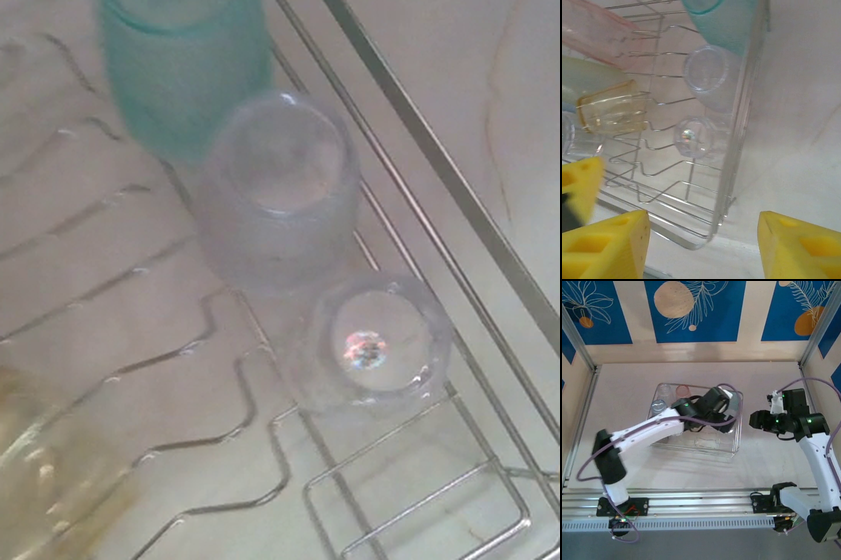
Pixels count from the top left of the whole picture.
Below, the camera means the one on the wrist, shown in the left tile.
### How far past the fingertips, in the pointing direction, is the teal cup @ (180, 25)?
13.6 cm

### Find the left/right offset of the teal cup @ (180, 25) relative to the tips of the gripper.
left 2.5 cm

